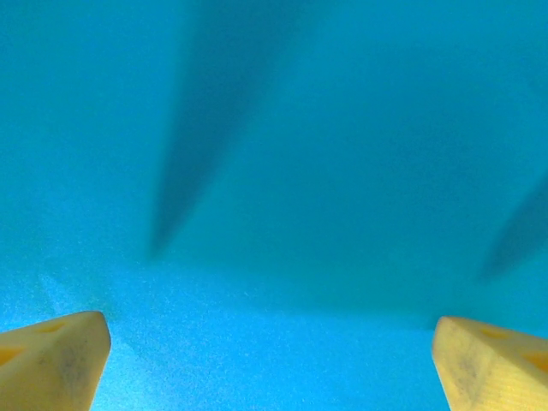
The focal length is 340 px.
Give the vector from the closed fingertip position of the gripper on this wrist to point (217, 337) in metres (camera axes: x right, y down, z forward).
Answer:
(-0.016, 0.005, 0.009)

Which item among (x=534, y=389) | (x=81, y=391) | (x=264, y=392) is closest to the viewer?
(x=534, y=389)

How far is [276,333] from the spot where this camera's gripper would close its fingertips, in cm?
0.8

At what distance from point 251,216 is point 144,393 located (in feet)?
0.237

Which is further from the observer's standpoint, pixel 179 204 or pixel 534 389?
pixel 179 204

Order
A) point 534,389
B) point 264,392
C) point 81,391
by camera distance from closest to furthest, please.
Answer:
point 534,389 < point 81,391 < point 264,392

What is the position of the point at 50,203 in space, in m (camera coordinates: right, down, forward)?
(-0.059, -0.001, 0.091)

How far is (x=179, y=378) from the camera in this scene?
108 mm

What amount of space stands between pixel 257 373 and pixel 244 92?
84 mm

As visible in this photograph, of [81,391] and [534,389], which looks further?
[81,391]

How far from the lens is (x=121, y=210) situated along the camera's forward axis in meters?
0.091

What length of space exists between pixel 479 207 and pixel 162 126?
0.084m

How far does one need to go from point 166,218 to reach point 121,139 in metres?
0.023

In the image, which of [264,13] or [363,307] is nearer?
[264,13]

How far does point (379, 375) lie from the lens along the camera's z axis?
105 millimetres

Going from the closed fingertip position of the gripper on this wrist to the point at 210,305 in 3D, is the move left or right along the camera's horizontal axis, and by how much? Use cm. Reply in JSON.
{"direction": "left", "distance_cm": 1.8}

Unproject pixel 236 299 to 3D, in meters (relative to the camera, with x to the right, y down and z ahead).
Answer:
(-0.009, 0.026, 0.098)

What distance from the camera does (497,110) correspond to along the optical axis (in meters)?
0.080

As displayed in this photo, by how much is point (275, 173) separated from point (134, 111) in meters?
0.038

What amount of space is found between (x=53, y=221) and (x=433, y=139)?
4.05 inches

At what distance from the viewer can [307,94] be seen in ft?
0.264

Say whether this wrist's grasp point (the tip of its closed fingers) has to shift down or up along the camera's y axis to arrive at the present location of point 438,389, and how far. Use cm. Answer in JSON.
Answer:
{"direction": "down", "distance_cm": 2.3}

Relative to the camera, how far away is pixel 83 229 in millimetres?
93

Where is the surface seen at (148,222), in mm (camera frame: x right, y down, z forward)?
(-33, 4, 92)

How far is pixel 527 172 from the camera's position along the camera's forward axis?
0.085 meters

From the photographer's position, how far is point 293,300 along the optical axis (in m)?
0.098

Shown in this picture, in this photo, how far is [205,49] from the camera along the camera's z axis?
0.078 m
